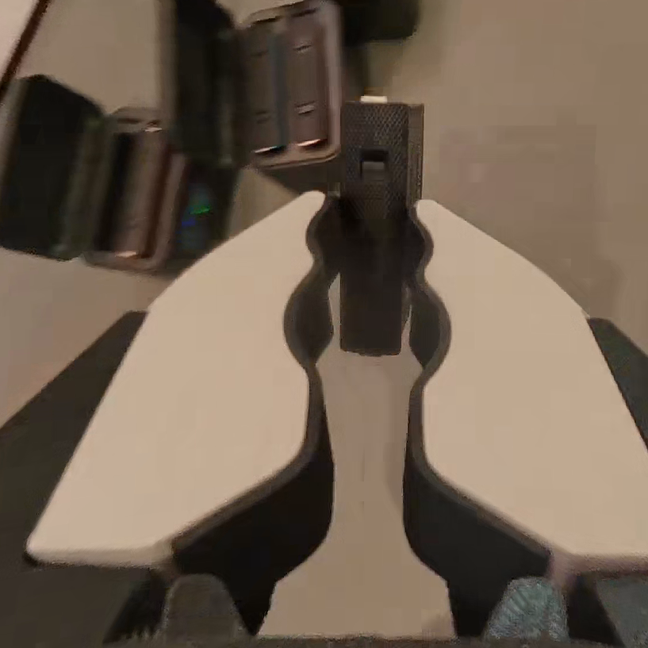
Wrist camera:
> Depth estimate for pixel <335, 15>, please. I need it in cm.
Approximately 26.5 centimeters.
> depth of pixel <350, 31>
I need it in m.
Approximately 0.299 meters.
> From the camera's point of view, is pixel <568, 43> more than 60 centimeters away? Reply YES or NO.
NO.
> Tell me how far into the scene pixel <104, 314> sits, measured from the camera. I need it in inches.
Approximately 13.9 inches.
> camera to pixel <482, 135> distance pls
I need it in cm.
Approximately 29.0 centimeters.
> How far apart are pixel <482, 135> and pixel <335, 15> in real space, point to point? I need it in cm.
Approximately 8.7 centimeters.
